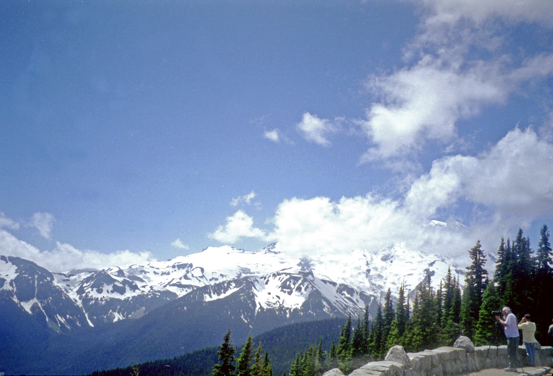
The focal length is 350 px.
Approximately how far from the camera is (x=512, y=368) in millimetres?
16125

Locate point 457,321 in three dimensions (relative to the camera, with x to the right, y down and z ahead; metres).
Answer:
(27.95, 20.59, 53.81)

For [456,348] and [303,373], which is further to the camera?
[303,373]

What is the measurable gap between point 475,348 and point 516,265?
126ft

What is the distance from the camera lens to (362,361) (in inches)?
2100

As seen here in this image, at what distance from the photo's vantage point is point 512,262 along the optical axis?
158 feet

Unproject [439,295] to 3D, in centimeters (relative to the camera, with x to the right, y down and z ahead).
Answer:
(2849, 1879, 6094)

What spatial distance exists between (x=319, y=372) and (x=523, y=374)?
55.5 m

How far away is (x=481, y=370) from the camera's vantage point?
16.5 m

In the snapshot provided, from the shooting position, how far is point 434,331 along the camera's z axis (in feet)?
154

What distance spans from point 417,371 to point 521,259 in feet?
146

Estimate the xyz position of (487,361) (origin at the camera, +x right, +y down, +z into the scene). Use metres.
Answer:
(10.26, 8.46, 17.00)

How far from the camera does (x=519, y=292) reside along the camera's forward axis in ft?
140

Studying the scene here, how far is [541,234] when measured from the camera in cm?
4625

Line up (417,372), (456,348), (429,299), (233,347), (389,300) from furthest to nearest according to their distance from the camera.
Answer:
(389,300)
(429,299)
(233,347)
(456,348)
(417,372)

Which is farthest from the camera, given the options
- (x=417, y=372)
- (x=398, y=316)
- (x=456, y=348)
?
(x=398, y=316)

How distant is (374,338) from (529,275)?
28.2 m

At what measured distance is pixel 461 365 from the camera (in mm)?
15938

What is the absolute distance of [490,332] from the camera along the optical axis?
39.7 metres

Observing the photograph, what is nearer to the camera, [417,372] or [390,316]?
[417,372]

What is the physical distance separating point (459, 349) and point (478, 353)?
1.62 meters

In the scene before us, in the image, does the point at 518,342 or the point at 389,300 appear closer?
the point at 518,342

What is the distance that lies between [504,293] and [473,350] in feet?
116
